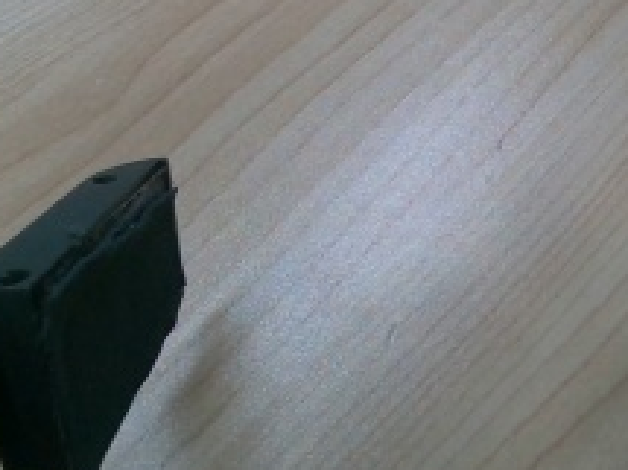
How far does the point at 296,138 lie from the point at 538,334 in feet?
0.218

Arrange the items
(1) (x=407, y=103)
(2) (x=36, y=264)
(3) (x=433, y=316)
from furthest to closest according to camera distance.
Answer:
(1) (x=407, y=103), (3) (x=433, y=316), (2) (x=36, y=264)

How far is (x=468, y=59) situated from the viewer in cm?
15.0

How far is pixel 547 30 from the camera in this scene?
153 mm

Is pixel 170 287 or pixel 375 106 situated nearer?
pixel 170 287

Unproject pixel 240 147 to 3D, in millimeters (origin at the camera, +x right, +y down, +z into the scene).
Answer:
(-16, -19, 142)

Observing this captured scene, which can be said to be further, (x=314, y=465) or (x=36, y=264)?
(x=314, y=465)

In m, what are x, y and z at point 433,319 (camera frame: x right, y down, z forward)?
(0.024, 0.017, 0.124)

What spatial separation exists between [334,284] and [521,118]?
59 millimetres

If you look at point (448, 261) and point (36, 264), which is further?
point (448, 261)

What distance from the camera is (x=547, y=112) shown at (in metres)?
0.143

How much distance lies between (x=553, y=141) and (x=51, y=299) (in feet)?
0.363

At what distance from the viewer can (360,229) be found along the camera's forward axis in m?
0.133

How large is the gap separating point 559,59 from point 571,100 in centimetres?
1.3

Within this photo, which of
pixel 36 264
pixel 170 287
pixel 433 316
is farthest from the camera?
pixel 433 316

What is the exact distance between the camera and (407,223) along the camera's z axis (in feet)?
0.435

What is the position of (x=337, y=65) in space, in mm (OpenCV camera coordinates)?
(6, -40, 150)

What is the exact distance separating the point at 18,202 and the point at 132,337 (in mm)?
64

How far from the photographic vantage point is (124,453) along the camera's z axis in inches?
4.61

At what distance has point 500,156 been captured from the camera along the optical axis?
138 millimetres

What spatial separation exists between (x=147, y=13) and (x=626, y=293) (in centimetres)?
12.9

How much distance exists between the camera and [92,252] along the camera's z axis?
80mm

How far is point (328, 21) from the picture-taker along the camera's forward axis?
0.511 ft
